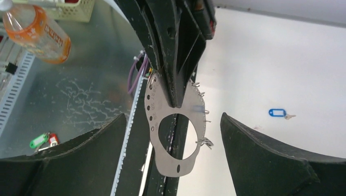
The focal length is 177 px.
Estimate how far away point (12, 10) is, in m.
0.38
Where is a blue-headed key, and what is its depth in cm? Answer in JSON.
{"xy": [278, 112], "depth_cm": 50.0}
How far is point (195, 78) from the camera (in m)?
0.53
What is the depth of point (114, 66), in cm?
52.9
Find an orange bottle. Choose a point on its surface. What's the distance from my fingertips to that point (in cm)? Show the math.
Where the fingertips would meet: at (172, 118), depth ≈ 14.9 cm
Orange bottle: at (38, 32), depth ≈ 41.1 cm
Forward = object depth - fingertip depth = 41.1 - 14.9 = 26.2 cm
Right of the fingertips ≈ -31.9 cm
Down from the fingertips ≈ -17.1 cm
Straight-line distance = sqrt(forward^2 + right^2 + down^2) = sqrt(26.2^2 + (-31.9)^2 + (-17.1)^2) = 44.7 cm
